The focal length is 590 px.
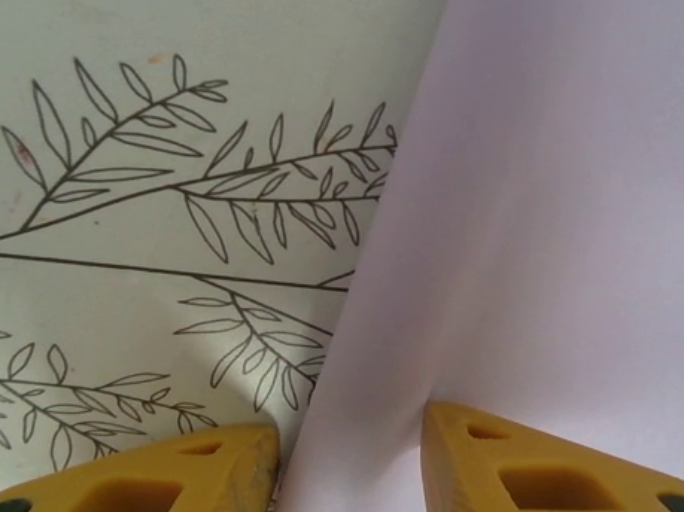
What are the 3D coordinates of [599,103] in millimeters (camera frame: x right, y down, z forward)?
(31, -18, 70)

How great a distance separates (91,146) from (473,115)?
0.137 feet

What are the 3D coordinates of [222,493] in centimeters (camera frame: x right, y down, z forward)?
(-1.4, 2.8, 7.0)

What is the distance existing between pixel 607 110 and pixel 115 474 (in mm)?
74

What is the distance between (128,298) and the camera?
71 mm

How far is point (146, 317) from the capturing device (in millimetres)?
73

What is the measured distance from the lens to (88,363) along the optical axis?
75 millimetres

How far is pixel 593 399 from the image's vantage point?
102 millimetres

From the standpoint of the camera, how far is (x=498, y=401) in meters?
0.096

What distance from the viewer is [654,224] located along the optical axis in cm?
8.3

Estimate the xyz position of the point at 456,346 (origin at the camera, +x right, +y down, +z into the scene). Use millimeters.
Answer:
(17, 13, 87)

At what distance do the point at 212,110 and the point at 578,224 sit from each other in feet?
0.166

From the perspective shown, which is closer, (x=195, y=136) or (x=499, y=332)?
(x=195, y=136)

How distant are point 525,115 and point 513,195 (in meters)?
0.011

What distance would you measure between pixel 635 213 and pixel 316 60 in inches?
1.97

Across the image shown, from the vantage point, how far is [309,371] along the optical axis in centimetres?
8.5

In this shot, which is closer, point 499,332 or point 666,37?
point 666,37

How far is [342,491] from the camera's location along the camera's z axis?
99 millimetres

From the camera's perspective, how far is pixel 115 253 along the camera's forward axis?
67 mm

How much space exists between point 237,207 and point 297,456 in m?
0.046
